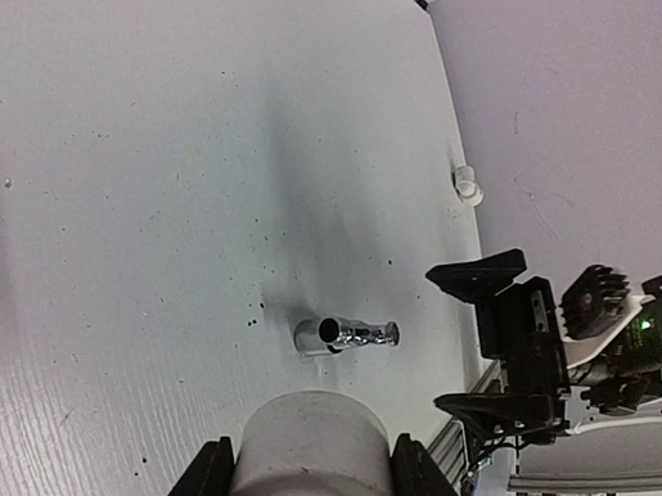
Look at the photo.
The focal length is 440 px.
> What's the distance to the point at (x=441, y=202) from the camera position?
64.5 centimeters.
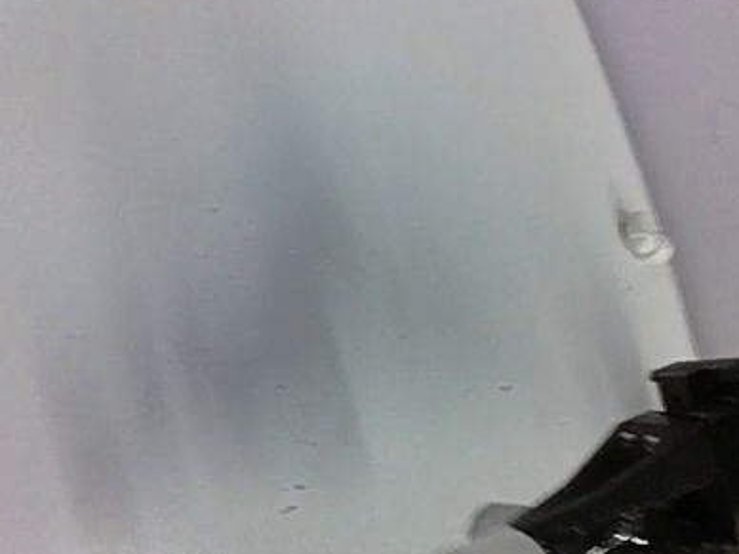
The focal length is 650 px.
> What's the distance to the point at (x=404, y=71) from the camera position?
53.6 centimeters.
